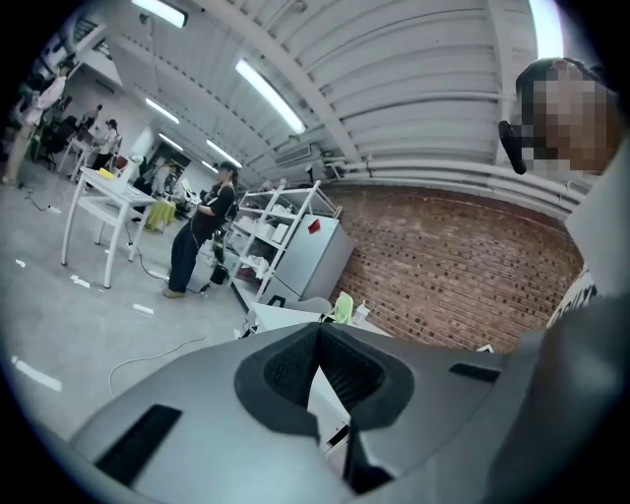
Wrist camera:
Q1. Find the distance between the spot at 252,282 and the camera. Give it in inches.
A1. 98.0 inches.

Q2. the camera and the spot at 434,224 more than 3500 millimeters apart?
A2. No.

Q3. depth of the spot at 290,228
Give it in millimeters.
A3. 1803 millimeters.

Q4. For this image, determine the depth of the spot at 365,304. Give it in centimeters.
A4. 160.8 centimeters.

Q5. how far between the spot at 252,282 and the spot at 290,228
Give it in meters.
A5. 1.359 meters.

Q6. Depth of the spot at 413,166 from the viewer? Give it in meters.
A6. 1.533 meters.

